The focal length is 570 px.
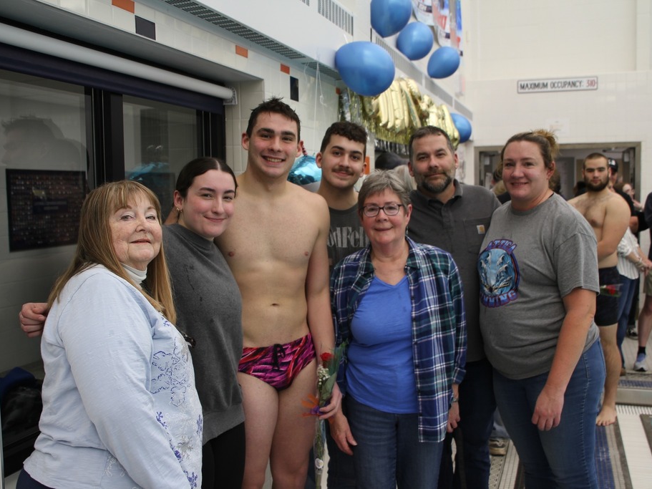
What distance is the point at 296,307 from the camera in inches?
82.9

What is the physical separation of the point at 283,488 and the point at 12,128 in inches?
64.8

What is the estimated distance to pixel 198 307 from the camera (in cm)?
169

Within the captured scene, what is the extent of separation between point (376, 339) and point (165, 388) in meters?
0.80

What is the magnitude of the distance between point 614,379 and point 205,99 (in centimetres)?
307

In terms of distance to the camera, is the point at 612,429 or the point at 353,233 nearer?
the point at 353,233

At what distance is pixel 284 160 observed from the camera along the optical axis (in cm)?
208

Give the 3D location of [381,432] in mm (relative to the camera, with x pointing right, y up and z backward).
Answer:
(189, -634, -1938)

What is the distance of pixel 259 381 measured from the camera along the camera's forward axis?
6.59ft

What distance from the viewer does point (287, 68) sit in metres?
3.51

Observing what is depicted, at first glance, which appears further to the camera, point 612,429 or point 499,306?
point 612,429

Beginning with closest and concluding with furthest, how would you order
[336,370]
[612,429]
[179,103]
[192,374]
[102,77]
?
[192,374]
[336,370]
[102,77]
[179,103]
[612,429]

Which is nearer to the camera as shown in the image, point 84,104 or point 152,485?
point 152,485

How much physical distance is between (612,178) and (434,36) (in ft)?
10.8

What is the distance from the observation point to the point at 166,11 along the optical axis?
2.41 m

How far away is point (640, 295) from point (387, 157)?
5.83 m

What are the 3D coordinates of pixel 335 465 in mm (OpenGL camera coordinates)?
(35, -834, -2164)

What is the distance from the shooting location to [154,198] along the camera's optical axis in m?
1.41

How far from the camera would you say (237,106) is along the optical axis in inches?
129

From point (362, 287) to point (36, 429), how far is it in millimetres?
1265

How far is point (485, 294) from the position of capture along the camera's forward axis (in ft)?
6.97

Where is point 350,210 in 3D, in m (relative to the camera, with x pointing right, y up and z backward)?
(0.11, 0.15, -2.53)

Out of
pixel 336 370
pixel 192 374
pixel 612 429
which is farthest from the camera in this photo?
pixel 612 429
